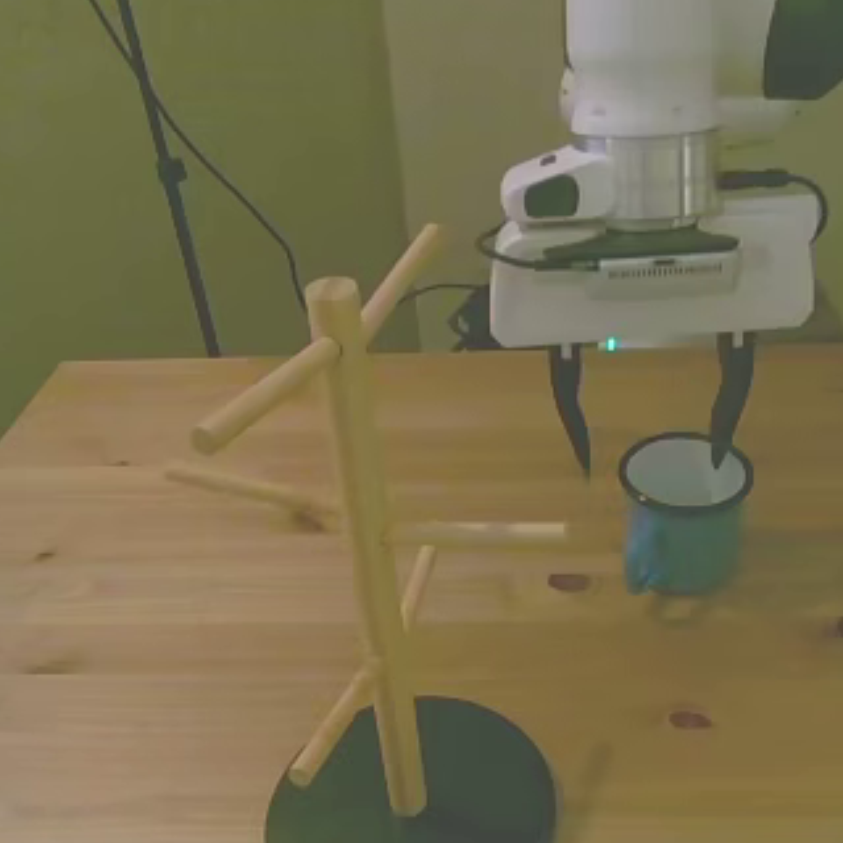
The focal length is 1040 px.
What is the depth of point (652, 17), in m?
0.542
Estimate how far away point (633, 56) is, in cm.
55.1
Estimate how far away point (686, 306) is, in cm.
63.0
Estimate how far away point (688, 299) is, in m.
0.628
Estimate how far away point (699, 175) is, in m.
0.582
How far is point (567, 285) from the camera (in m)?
0.624
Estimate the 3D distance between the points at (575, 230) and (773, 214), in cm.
11.8
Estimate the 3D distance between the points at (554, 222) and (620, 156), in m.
0.054
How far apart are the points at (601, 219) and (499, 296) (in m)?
0.076
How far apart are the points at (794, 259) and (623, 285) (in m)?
0.103
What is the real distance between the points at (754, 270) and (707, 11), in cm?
15.1
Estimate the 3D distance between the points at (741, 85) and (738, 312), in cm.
14.1
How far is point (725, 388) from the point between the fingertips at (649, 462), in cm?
7.3
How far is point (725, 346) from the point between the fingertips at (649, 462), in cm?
9.5
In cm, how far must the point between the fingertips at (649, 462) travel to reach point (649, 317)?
10.8
